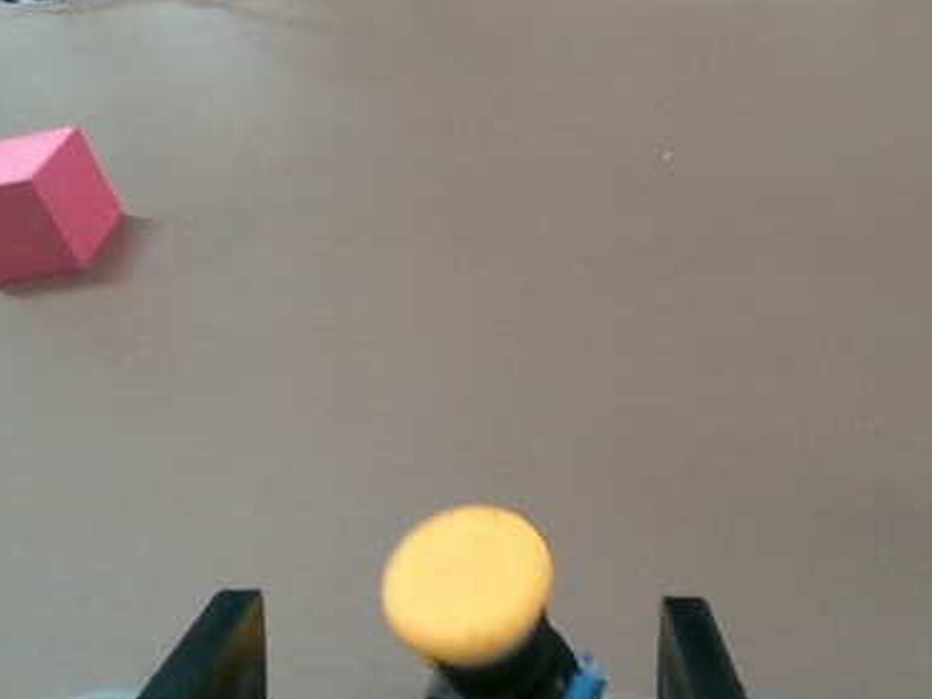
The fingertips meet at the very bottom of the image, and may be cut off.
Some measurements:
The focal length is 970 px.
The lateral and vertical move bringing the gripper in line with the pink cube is 0.244 meters left and 0.084 meters up.
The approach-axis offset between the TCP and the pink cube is 0.345 meters.
